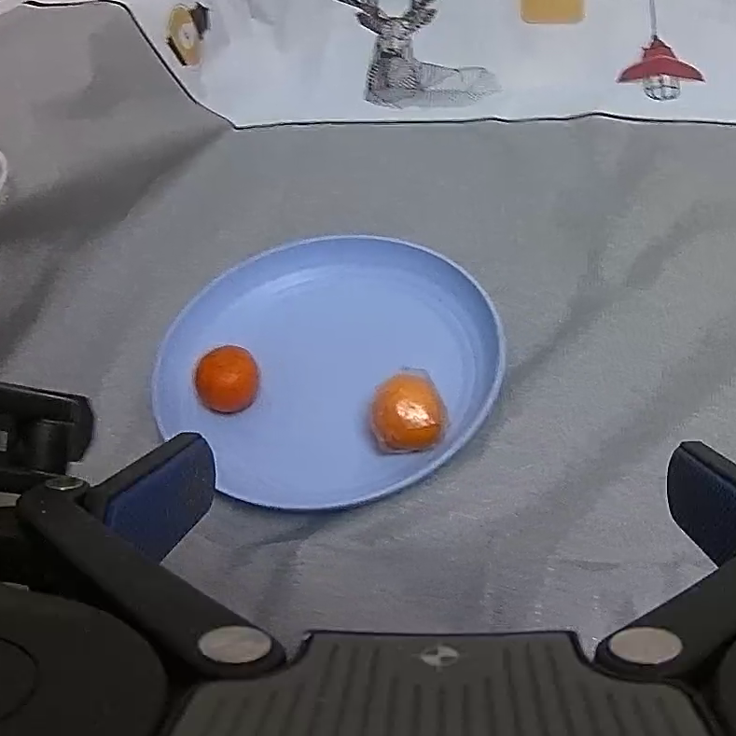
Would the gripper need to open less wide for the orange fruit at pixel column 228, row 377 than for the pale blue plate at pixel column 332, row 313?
Yes
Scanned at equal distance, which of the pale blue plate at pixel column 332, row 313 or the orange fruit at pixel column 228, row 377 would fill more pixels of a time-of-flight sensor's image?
The pale blue plate
